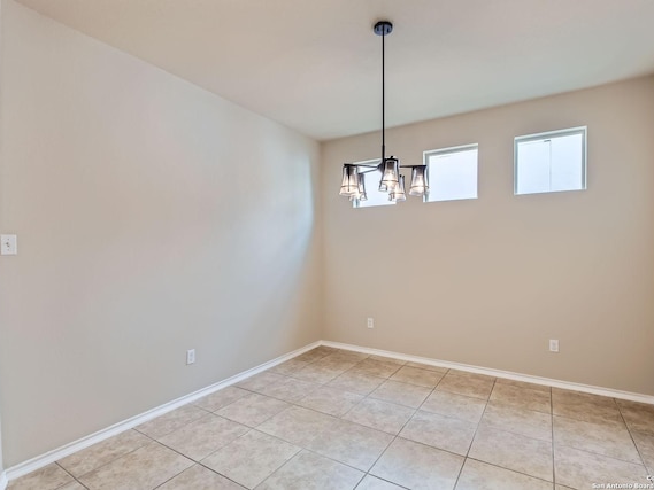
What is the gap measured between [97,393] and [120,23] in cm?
240

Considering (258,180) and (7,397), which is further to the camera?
(258,180)

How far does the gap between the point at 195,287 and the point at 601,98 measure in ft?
12.8

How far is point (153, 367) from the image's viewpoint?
103 inches

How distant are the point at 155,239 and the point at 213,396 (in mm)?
1455

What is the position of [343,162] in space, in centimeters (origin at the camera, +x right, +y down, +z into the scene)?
(21, -109, 442)

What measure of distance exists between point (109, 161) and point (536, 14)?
291cm

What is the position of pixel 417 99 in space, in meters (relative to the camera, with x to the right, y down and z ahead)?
(0.87, -1.40, 3.21)

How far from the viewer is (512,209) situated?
3.30m

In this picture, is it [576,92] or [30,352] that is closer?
[30,352]

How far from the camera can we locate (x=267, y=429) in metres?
2.41

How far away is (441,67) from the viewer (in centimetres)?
264

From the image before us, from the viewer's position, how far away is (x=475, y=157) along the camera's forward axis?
3.55 meters

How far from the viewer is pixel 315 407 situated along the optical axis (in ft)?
9.01

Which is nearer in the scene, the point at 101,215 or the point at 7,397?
the point at 7,397

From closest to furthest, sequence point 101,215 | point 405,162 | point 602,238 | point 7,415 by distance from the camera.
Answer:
1. point 7,415
2. point 101,215
3. point 602,238
4. point 405,162

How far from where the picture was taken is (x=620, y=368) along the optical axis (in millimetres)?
2862

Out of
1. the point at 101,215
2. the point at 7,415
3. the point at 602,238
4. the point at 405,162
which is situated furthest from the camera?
the point at 405,162

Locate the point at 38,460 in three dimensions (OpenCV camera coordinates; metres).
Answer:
(-1.70, 1.27, 2.01)

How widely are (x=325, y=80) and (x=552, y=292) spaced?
281cm

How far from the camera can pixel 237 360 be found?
3333 millimetres

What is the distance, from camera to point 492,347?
11.2 feet

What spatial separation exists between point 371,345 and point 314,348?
2.48 ft
